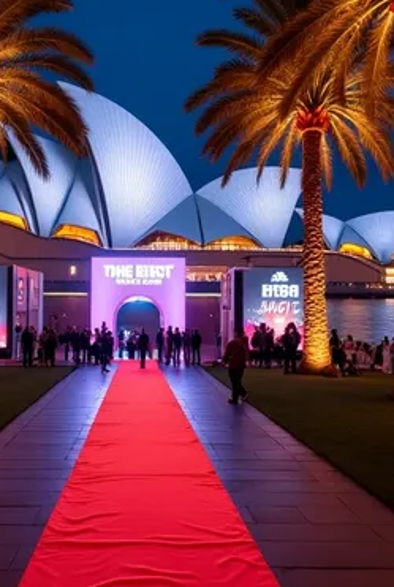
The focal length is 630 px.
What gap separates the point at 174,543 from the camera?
4.38 m

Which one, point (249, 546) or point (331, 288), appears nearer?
point (249, 546)

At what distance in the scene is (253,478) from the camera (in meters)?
6.33

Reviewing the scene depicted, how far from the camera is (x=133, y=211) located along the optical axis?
181 ft

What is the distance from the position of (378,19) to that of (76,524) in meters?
12.4

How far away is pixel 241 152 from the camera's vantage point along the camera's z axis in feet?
63.9

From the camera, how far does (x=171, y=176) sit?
56062 millimetres

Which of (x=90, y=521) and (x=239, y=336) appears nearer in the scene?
(x=90, y=521)

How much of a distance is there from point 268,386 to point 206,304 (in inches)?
1096

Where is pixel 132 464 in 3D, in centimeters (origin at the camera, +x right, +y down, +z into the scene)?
(-71, 184, 678)

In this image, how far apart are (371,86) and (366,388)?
6512 mm

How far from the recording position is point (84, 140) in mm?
17022

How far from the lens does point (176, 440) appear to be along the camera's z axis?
817cm

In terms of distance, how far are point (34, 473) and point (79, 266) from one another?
46.4 m

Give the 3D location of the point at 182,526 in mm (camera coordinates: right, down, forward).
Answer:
(-114, 1746, 4753)

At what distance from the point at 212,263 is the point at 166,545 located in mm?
54294

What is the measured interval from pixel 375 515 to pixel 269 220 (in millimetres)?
59752

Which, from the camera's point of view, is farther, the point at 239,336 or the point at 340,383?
the point at 340,383

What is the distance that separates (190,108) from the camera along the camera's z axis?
17199 mm

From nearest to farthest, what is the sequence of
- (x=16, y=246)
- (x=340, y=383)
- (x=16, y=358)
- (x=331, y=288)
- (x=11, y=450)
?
1. (x=11, y=450)
2. (x=340, y=383)
3. (x=16, y=358)
4. (x=16, y=246)
5. (x=331, y=288)

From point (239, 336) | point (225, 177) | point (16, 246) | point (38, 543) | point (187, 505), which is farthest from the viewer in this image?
point (16, 246)

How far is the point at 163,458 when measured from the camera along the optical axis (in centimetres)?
714

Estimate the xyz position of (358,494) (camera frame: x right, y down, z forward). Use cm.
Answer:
(143, 180, 581)
